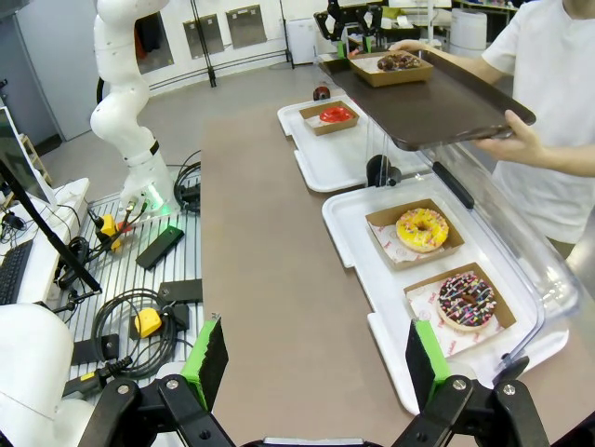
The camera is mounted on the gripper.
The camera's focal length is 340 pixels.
the surface at <539, 409>–the brown table at <269, 279> distance ... 50.2 centimeters
more distant of the brown table at <269, 279> / the surface at <539, 409> ... The brown table at <269, 279>
depth to the surface at <236, 187> ... 79.8 centimeters
the surface at <297, 209> depth (from camera) ... 71.5 centimeters
the surface at <357, 252> depth (from camera) ... 59.6 centimeters
excess range of the surface at <159, 178> relative to the surface at <238, 420> ... 54.9 centimeters
measured depth of the surface at <82, 17> ... 270.0 centimeters
